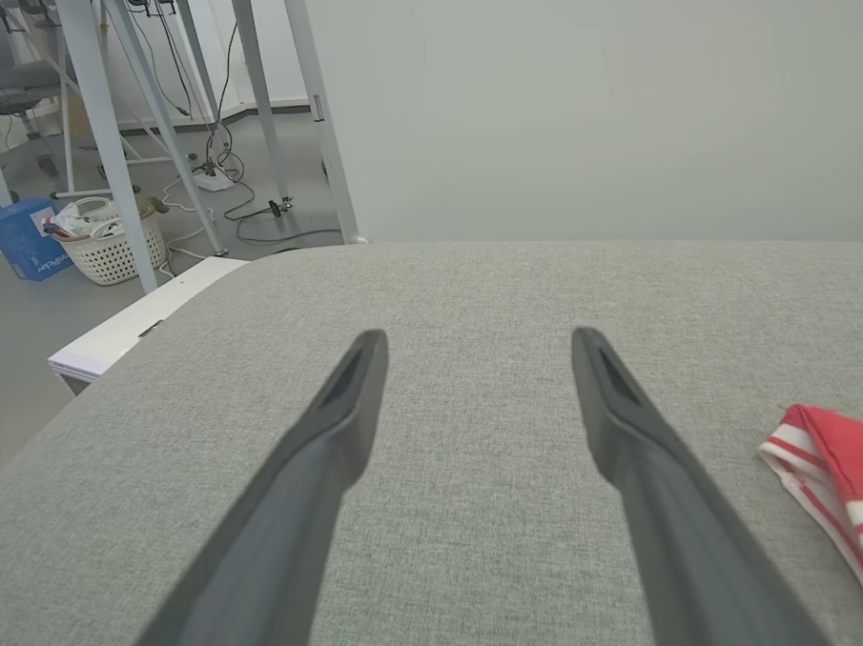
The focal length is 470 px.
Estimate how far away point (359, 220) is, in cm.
74.9
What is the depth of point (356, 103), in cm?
63.1
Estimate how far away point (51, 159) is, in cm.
226.0
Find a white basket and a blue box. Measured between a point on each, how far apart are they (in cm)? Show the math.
White basket: pixel (103, 259), depth ≈ 124.1 cm
Blue box: pixel (35, 254), depth ≈ 134.5 cm
Difference across the image ≈ 29.9 cm
Depth difference = 134.5 − 124.1 = 10.4 cm
Total distance = √(difference across the image² + depth difference²) = √(29.9² + 10.4²) = 31.7 cm
